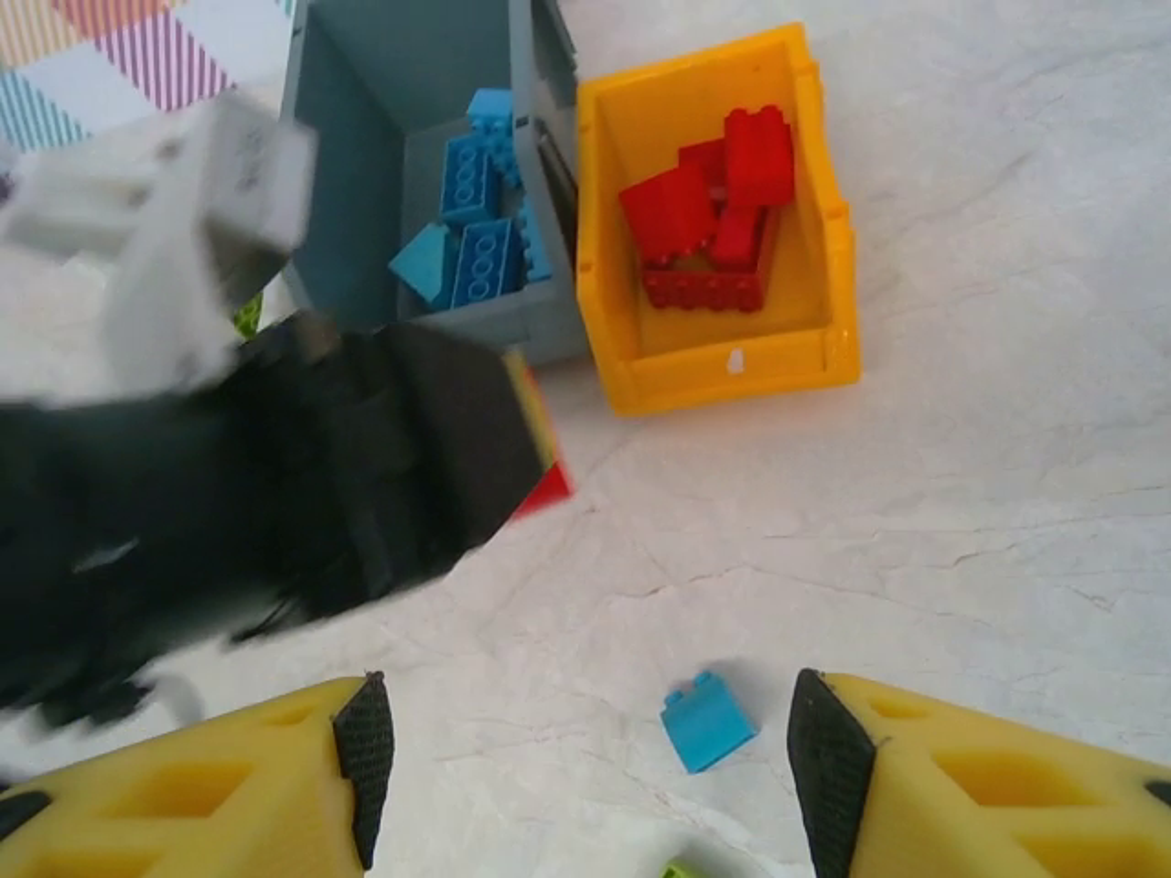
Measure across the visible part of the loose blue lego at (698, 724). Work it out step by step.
Actual span ≈ 3.3 cm
Edge pixels: (671, 743), (737, 699)
Span in pixels = √((737 - 671)² + (743 - 699)²) = 79 px
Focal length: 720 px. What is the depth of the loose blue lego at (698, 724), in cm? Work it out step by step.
Distance = focal length · actual span / span in pixels = 720 · 3.3 / 79 = 30.1 cm
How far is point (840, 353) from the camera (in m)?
0.324
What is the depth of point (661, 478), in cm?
37.2
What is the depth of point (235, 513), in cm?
14.2
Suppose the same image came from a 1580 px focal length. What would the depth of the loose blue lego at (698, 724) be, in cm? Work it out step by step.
Distance = focal length · actual span / span in pixels = 1580 · 3.3 / 79 = 66.0 cm
